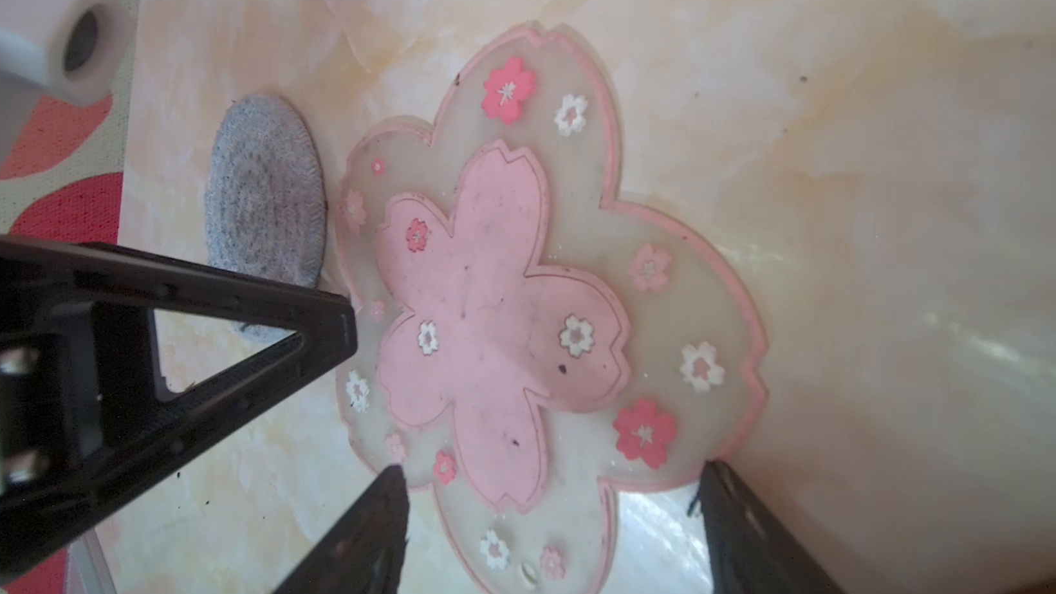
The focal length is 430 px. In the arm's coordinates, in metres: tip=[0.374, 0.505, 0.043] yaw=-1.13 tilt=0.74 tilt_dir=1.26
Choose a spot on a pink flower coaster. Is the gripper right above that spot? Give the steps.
Pink flower coaster: pixel (561, 353)
Where the gripper would land: (592, 451)
Offset right in the picture ≈ -0.008 m
Offset up in the picture ≈ 0.023 m
Picture right, in the arm's axes = (cos(yaw), sin(yaw)) = (cos(-1.13), sin(-1.13)) = (0.427, -0.904)
Picture up, in the arm's axes = (-sin(yaw), cos(yaw)) = (0.904, 0.427)
Move = offset right * picture right + offset up * picture up = -0.008 * (0.427, -0.904) + 0.023 * (0.904, 0.427) = (0.017, 0.017) m
New position = tip + move = (0.374, 0.505) + (0.017, 0.017) = (0.391, 0.522) m
Length of the move = sqrt(0.017^2 + 0.017^2) = 0.024 m
Lined up (within 0.02 m)? 0.024 >= 0.02, so no
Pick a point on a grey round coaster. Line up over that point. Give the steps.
Grey round coaster: pixel (265, 203)
Where the gripper would land: (592, 451)
Offset right in the picture ≈ -0.157 m
Offset up in the picture ≈ 0.068 m
Picture right, in the arm's axes = (cos(yaw), sin(yaw)) = (cos(-1.13), sin(-1.13)) = (0.427, -0.904)
Picture up, in the arm's axes = (-sin(yaw), cos(yaw)) = (0.904, 0.427)
Move = offset right * picture right + offset up * picture up = -0.157 * (0.427, -0.904) + 0.068 * (0.904, 0.427) = (-0.006, 0.171) m
New position = tip + move = (0.374, 0.505) + (-0.006, 0.171) = (0.368, 0.676) m
Length of the move = sqrt((-0.006)^2 + 0.171^2) = 0.171 m
Lined up before the move (within 0.02 m)? 0.171 >= 0.02, so no
